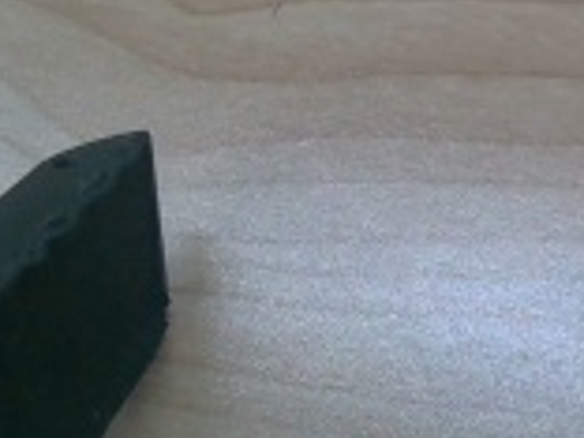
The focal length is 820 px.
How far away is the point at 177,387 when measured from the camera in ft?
0.35

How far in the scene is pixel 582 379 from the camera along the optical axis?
98mm

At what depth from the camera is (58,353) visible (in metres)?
0.07

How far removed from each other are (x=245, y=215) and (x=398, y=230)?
21 millimetres

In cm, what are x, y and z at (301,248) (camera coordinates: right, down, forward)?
(0.2, 0.4, 11.0)

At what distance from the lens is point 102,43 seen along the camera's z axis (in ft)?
0.41

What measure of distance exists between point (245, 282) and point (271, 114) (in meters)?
0.03

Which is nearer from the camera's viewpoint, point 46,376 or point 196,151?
point 46,376

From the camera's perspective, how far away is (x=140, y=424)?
0.10 meters

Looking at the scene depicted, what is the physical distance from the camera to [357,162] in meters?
0.11

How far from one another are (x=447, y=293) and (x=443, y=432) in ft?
0.06

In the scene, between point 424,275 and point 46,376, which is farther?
point 424,275

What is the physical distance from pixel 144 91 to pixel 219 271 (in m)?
0.03

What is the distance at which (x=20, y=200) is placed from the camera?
7.8 cm

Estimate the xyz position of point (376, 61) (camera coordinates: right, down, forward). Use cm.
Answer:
(1.3, -2.3, 11.8)

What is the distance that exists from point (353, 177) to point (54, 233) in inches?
1.94

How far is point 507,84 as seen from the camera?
114 millimetres

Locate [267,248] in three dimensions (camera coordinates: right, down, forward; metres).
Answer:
(-0.003, 0.004, 0.110)

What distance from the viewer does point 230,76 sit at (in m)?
0.12

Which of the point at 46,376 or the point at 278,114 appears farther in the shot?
the point at 278,114

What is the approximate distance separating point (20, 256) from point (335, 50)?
64mm
